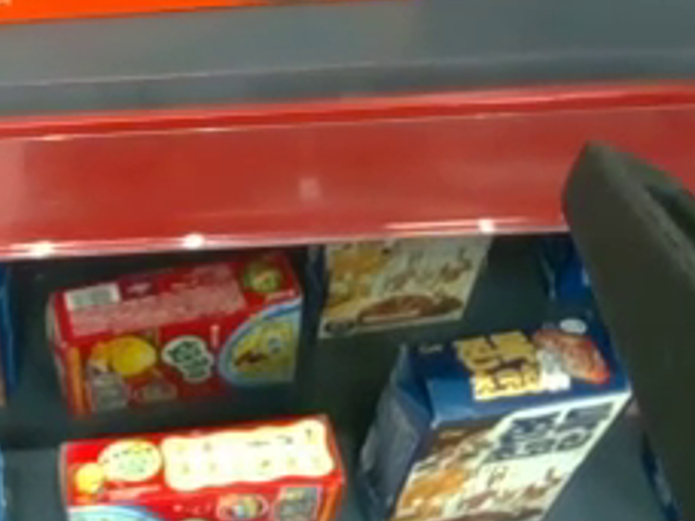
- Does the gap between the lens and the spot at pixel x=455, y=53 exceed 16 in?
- No.
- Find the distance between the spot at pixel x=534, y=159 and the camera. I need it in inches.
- 10.6 in from the camera.
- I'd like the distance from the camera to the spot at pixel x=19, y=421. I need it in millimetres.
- Around 593 mm.
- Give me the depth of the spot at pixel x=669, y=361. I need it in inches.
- It's 4.5 in away.
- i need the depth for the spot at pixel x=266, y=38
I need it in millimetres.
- Roughly 257 mm from the viewpoint.
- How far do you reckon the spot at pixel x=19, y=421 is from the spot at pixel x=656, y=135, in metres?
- Close to 0.442 m.
